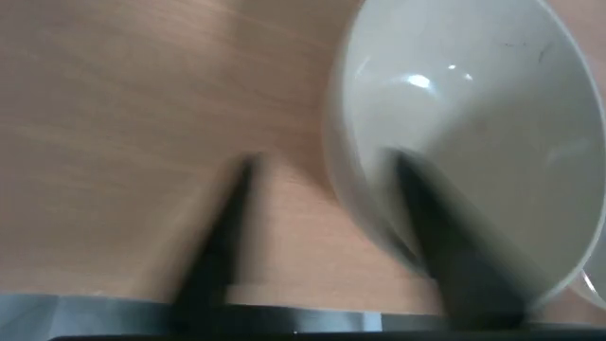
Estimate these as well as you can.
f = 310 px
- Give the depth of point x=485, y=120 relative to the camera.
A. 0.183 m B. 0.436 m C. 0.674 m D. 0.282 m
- A.
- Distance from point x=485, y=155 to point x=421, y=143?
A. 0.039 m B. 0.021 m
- A.
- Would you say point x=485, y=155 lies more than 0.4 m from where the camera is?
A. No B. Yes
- A.
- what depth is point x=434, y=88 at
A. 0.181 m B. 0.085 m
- A.
